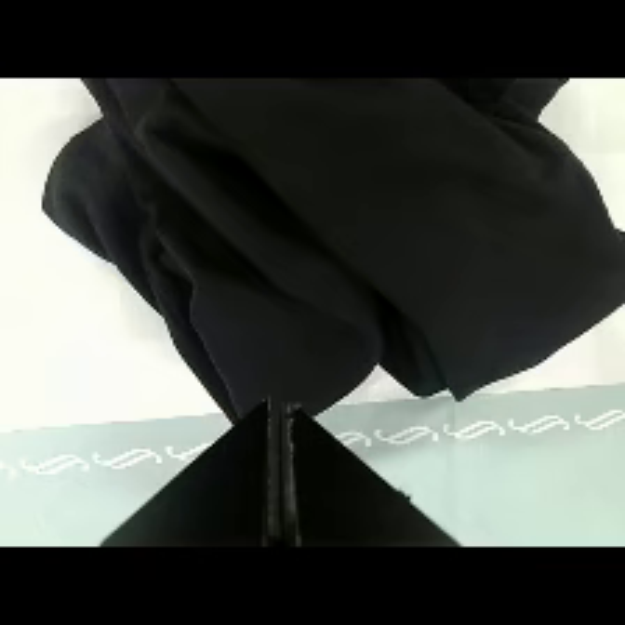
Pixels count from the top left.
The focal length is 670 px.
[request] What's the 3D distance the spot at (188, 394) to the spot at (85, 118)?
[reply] 5.4 inches
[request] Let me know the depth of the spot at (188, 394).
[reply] 12.9 inches
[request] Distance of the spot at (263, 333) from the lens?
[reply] 11.4 inches
